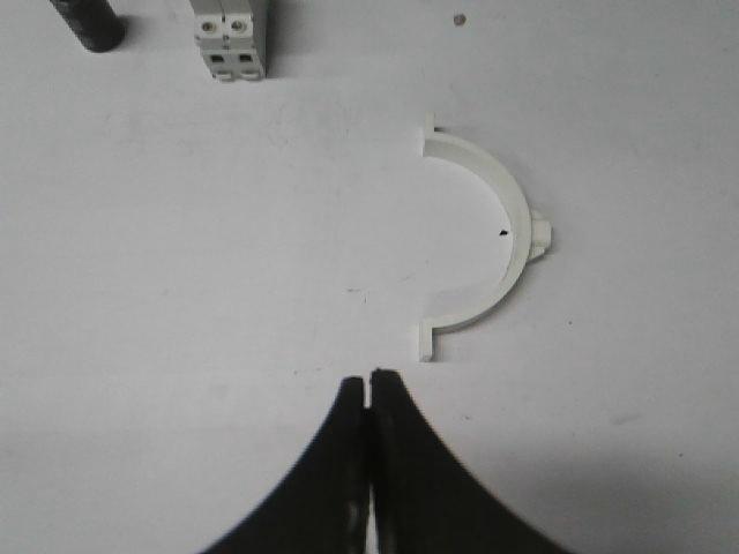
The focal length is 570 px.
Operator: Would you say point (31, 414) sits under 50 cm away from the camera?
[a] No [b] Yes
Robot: b
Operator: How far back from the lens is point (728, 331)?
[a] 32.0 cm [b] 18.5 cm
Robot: a
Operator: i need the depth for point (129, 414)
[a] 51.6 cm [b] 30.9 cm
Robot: b
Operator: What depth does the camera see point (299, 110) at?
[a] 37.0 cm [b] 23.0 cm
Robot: a
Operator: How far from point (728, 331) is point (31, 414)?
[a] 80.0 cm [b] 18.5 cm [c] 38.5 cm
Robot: c
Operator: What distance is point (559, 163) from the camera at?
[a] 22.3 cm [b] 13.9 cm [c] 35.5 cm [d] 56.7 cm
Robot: c
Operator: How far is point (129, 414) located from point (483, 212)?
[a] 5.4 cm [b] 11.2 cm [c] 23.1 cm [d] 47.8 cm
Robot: c
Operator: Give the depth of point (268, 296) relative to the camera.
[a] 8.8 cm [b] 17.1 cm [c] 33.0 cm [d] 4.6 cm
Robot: c
